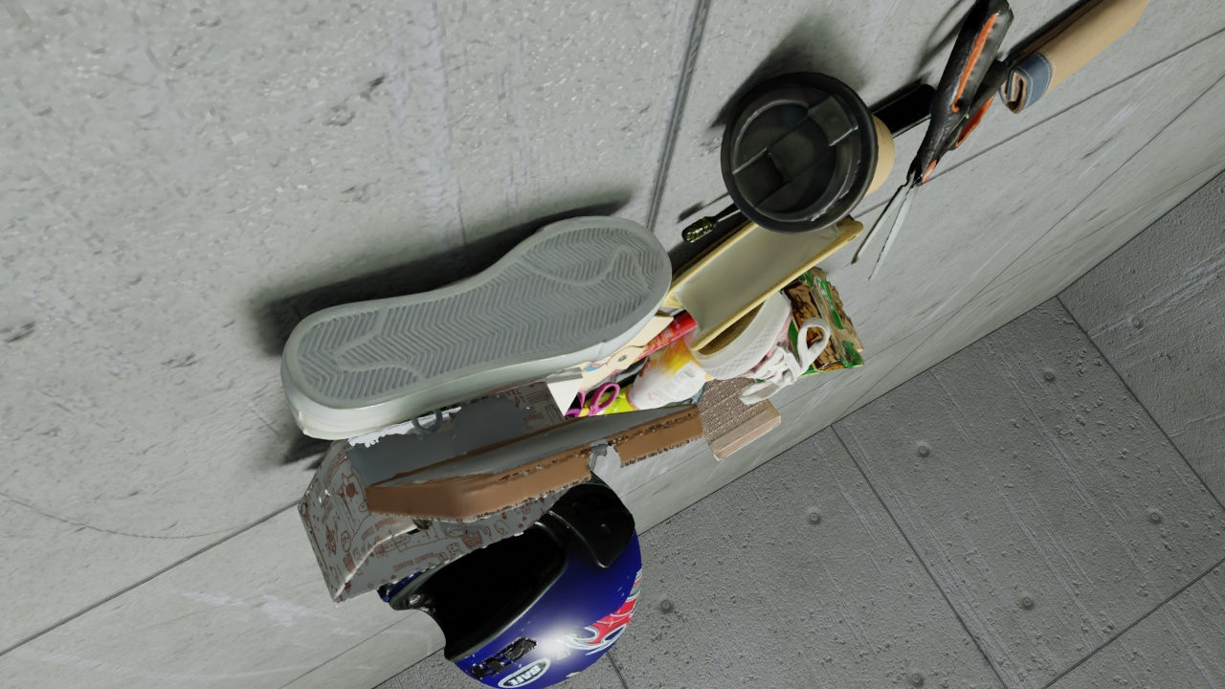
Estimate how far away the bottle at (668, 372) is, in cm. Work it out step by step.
Opposite edges: (628, 401), (698, 362)
Actual size across the view: about 8.1 cm
Size in pixels = sqrt((698 - 628)^2 + (401 - 362)^2) = 80 px
Focal length: about 880 px
Distance from the camera = focal length * actual size / size in pixels = 880 * 8.1 / 80 = 89.1 cm
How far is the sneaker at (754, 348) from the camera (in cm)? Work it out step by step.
Opposite edges: (694, 357), (830, 328)
Actual size across the view: about 13.0 cm
Size in pixels = sqrt((830 - 694)^2 + (357 - 328)^2) = 139 px
Distance from the camera = focal length * actual size / size in pixels = 880 * 13.0 / 139 = 82.3 cm
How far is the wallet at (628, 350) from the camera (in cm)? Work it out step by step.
Opposite edges: (579, 382), (673, 318)
Actual size across the view: about 10.0 cm
Size in pixels = sqrt((673 - 579)^2 + (382 - 318)^2) = 114 px
Distance from the camera = focal length * actual size / size in pixels = 880 * 10.0 / 114 = 77.2 cm
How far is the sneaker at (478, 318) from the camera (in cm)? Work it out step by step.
Opposite edges: (287, 401), (670, 259)
Actual size across the view: about 24.1 cm
Size in pixels = sqrt((670 - 287)^2 + (401 - 259)^2) = 408 px
Distance from the camera = focal length * actual size / size in pixels = 880 * 24.1 / 408 = 52.0 cm
